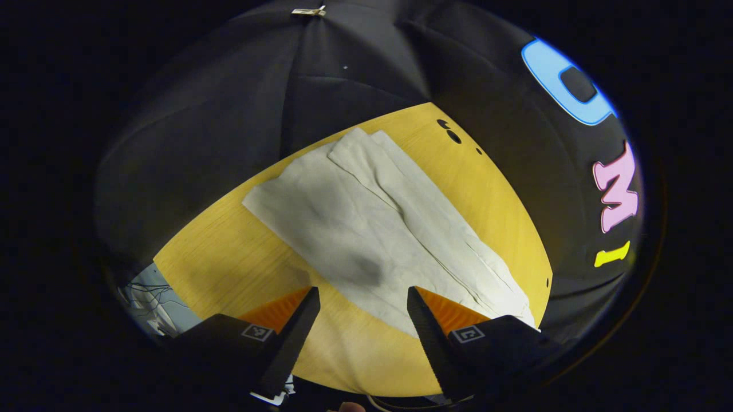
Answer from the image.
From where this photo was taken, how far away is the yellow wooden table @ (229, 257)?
13 centimetres
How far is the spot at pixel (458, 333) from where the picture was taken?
6 centimetres
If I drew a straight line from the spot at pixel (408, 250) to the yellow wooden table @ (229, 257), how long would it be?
19 centimetres
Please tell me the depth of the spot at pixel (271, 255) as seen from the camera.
15 centimetres
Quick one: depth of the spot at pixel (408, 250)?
21 centimetres
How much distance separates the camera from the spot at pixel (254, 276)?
13 centimetres
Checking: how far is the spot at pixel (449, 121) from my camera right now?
50 centimetres
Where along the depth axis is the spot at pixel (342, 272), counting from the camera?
17 centimetres
